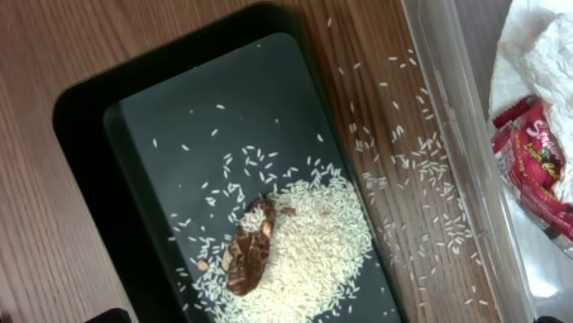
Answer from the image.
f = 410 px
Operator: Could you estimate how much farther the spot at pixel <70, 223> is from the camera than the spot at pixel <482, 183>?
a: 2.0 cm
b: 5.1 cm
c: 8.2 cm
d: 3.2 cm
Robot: c
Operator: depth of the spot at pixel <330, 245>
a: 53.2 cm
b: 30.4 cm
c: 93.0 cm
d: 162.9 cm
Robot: b
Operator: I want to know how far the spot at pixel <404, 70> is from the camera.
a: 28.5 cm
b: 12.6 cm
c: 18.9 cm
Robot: a
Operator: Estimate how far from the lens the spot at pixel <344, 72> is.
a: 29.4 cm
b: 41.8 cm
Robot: a
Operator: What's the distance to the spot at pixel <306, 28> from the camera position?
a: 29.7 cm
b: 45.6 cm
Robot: a
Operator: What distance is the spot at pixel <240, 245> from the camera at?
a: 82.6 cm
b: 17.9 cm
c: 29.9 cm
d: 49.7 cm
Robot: c
